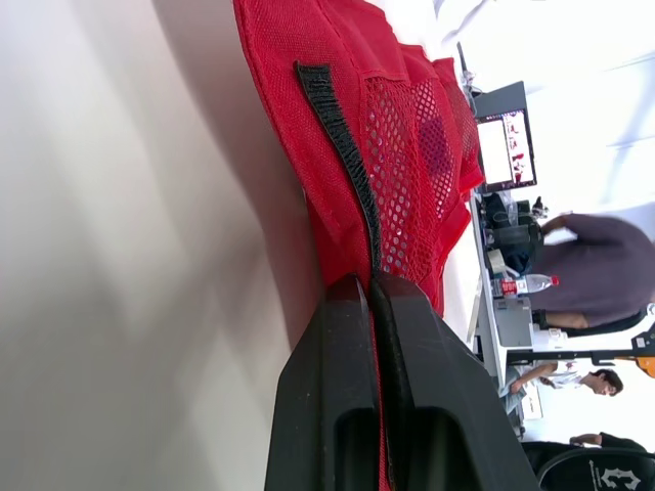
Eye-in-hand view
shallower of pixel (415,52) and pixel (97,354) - pixel (97,354)
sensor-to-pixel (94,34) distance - 3.0 inches
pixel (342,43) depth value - 4.7 inches
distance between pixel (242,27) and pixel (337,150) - 1.4 inches
